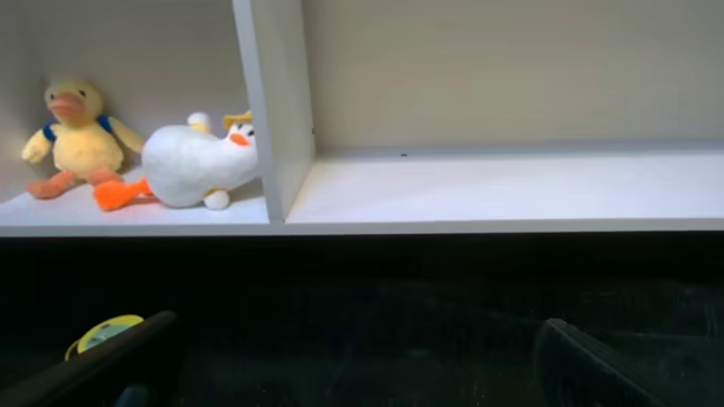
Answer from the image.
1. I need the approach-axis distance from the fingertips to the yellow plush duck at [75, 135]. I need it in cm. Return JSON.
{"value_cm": 30.7}
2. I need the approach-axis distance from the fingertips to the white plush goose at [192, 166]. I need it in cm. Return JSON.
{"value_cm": 22.3}
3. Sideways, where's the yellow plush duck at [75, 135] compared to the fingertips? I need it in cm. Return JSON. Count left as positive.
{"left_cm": 31.3}
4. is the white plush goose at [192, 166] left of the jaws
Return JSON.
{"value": true}
